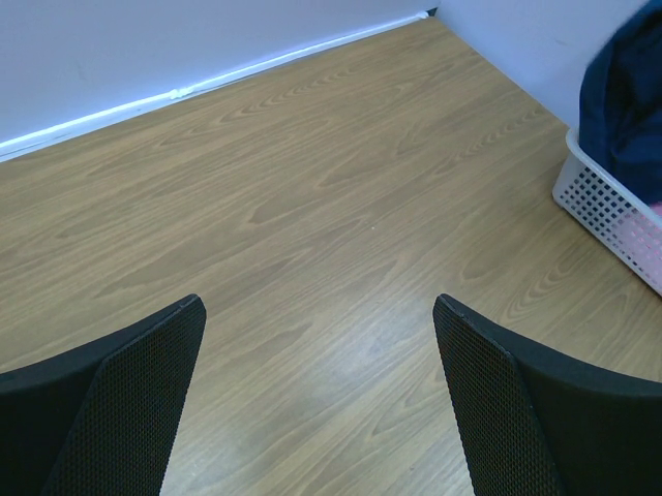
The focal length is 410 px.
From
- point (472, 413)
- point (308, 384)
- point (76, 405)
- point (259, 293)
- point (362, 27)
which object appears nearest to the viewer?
point (76, 405)

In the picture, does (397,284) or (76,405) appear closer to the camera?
(76,405)

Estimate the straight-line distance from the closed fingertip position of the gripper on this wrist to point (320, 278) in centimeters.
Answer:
33.0

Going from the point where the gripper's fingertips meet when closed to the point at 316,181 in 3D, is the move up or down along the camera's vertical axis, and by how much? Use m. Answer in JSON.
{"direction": "up", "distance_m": 0.116}

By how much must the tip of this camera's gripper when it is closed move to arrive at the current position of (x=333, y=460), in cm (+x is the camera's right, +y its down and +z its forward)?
(0.6, 18.1, 23.8)

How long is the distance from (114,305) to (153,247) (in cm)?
7.8

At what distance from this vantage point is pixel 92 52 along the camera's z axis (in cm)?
49.7

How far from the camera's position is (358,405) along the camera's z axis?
0.414 meters

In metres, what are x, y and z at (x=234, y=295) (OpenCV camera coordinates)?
(-0.112, 0.047, 0.455)

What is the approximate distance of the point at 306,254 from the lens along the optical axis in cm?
49.2

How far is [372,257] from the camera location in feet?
1.649

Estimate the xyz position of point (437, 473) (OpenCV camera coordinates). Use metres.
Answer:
(0.101, 0.216, 0.393)

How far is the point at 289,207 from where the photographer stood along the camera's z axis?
1.715ft

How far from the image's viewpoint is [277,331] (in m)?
0.442

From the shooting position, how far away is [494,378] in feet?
0.307

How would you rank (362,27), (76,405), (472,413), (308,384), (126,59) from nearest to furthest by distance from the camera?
(76,405)
(472,413)
(308,384)
(126,59)
(362,27)

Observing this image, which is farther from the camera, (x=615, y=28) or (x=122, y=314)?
(x=615, y=28)

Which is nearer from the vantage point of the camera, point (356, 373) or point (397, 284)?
point (356, 373)

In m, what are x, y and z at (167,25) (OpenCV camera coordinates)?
(-0.219, -0.299, 0.526)

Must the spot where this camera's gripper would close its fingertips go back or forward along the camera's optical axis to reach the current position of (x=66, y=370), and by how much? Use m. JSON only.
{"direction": "back", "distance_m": 0.069}

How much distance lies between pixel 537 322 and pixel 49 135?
667mm

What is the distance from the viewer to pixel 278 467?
14.87 inches

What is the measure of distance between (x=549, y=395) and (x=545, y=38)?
809mm

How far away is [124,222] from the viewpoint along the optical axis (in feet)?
1.577

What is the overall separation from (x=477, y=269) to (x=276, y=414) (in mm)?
301

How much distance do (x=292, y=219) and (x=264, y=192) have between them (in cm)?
5.4

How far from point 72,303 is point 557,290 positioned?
22.46 inches
